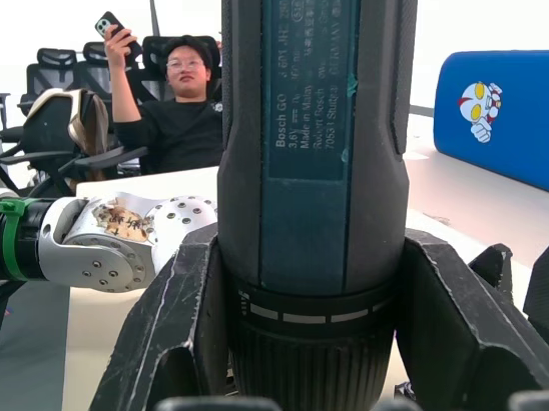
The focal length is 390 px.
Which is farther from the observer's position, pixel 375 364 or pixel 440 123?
pixel 440 123

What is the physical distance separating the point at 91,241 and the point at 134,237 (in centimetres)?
2.8

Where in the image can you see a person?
[183,103]

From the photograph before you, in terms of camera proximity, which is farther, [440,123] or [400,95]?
[440,123]

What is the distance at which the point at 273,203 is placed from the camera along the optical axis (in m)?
0.066

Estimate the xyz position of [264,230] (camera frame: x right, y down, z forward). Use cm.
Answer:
(-0.1, 0.4, 6.8)

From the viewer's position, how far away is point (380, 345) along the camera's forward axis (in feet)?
0.257

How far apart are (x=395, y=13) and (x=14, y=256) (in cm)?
28.2

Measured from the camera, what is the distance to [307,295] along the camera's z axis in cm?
7.0

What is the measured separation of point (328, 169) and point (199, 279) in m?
0.028

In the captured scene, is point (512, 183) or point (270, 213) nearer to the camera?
point (270, 213)

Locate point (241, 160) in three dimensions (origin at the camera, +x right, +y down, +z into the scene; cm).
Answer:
(-0.5, -0.8, 6.7)

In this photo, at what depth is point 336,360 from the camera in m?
0.075

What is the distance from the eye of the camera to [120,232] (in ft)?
0.819

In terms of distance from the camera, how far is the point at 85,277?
0.854 feet

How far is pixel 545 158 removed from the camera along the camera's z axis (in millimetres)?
542

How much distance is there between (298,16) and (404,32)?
1.7 cm

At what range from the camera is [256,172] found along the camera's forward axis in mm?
66
